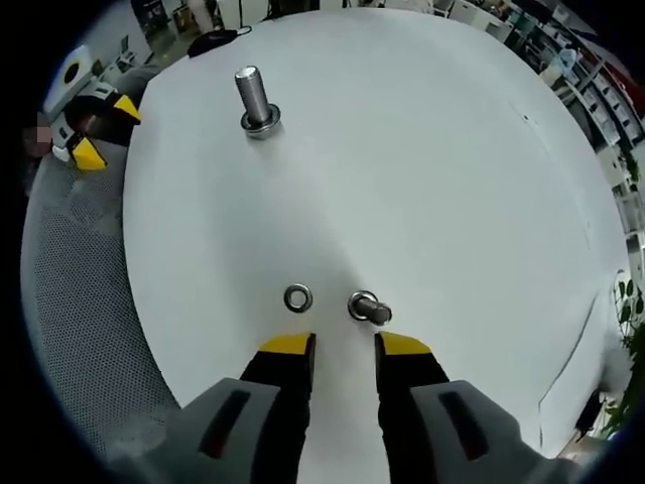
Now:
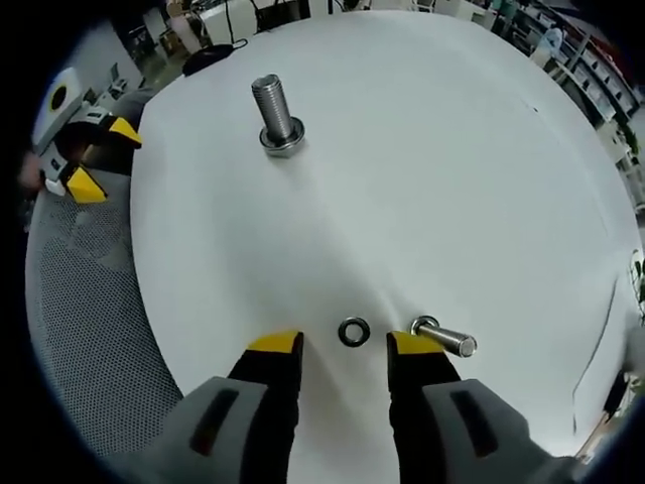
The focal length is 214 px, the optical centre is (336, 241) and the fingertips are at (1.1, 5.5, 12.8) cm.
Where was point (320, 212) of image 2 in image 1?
[292, 193]
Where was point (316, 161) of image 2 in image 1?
[289, 145]
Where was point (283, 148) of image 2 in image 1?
[260, 131]
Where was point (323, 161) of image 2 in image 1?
[294, 145]
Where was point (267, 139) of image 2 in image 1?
[247, 123]
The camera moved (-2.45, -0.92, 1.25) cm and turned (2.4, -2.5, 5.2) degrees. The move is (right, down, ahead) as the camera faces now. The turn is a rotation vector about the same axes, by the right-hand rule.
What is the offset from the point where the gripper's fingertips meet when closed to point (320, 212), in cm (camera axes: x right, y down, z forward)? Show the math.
Match in image 1: (292, 193)
Lens distortion: too large to triangulate
Estimated depth ≈ 14.7 cm
Right of the camera = (x − centre x) × depth / focal length = (320 − 336) × 14.7 / 214 = -1.1 cm
Down from the camera = (y − centre y) × depth / focal length = (212 − 241) × 14.7 / 214 = -2.0 cm
Offset = (right, down, depth) − fingertips = (-1.1, -2.0, 14.7) − (1.1, 5.5, 12.8) = (-2.2, -7.5, 1.9) cm
Between the fingers? no
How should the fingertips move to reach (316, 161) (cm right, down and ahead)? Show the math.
Match in image 1: (289, 145)
Lens distortion: too large to triangulate
Estimated depth ≈ 15.9 cm
Right of the camera ≈ -1.5 cm
Down from the camera ≈ -6.2 cm
Offset = (right, down, depth) − fingertips = (-1.5, -6.2, 15.9) − (1.1, 5.5, 12.8) = (-2.6, -11.7, 3.1) cm
Between the fingers? no
